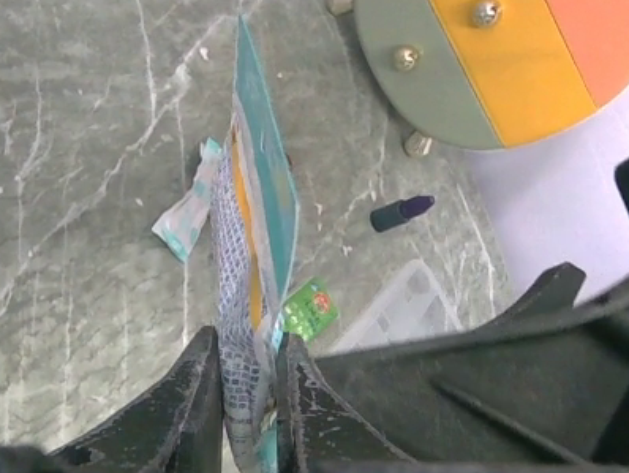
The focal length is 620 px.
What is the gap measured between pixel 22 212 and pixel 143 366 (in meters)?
0.11

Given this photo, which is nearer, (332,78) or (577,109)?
(577,109)

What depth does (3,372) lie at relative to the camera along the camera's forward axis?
29.4 centimetres

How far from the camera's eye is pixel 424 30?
540 millimetres

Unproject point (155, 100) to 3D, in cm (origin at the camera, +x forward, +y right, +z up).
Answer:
(41.5, -10.7, 9.1)

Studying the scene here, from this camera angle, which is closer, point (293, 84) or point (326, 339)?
point (326, 339)

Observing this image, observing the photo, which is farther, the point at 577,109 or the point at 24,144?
the point at 577,109

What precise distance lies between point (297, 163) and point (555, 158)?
351 mm

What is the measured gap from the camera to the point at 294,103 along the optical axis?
52.0 cm

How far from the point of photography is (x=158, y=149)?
405 millimetres

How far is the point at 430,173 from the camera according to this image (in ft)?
2.11

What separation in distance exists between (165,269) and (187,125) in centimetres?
10.8

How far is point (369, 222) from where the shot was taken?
0.54 metres

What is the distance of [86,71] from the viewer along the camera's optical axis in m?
0.38

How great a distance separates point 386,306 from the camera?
20.68 inches

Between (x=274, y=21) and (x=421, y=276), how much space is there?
0.26 metres

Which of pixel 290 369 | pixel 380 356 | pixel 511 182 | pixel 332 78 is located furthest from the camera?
pixel 511 182

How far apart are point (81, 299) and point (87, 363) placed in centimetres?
3.5

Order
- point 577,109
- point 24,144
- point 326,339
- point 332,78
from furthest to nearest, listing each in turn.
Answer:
point 332,78, point 577,109, point 326,339, point 24,144

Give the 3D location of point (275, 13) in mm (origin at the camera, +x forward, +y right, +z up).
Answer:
(536, -34, 189)

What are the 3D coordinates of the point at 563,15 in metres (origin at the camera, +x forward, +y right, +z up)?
(0.486, 0.188, 0.167)

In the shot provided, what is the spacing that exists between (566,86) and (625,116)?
0.622 ft

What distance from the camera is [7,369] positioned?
0.29 metres
